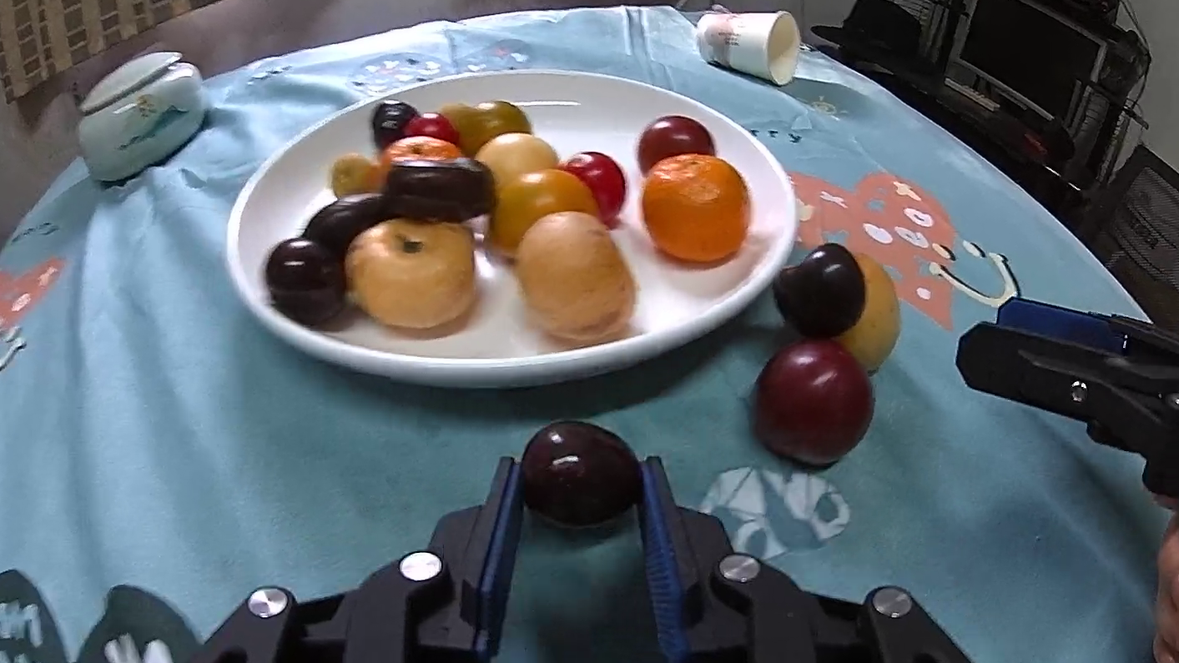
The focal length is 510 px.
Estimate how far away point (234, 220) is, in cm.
18.1
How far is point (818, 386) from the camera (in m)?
0.133
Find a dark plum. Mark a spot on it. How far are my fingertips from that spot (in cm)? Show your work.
Where the fingertips would meet: pixel (575, 472), depth ≈ 13.1 cm
Dark plum: pixel (580, 484), depth ≈ 10.8 cm
Forward = object depth − fingertip depth = 10.8 − 13.1 = -2.3 cm
Right of the fingertips ≈ 0.1 cm
Down from the fingertips ≈ -0.3 cm
Distance = √(forward² + right² + down²) = √((-2.3)² + 0.1² + (-0.3)²) = 2.3 cm
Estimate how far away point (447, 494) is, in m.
0.142
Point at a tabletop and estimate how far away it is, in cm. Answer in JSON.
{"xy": [161, 445], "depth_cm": 14.1}
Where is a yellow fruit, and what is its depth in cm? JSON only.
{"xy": [879, 312], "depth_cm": 14.8}
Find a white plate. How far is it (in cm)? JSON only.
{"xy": [445, 370], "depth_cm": 12.9}
